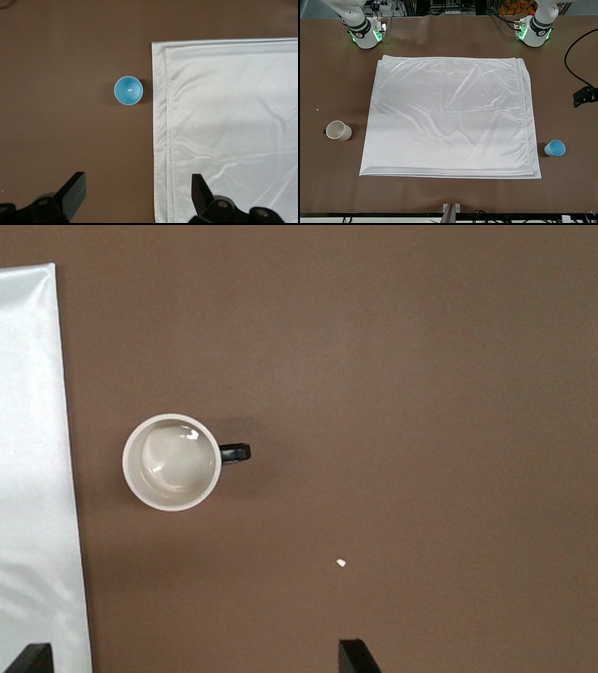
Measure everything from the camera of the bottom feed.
gripper-frame vertical shift to the mug at (170, 462) = up: 27 millimetres
the mug at (170, 462) left/right of gripper = left
the mug at (170, 462) approach depth from the fingertips = 387 millimetres
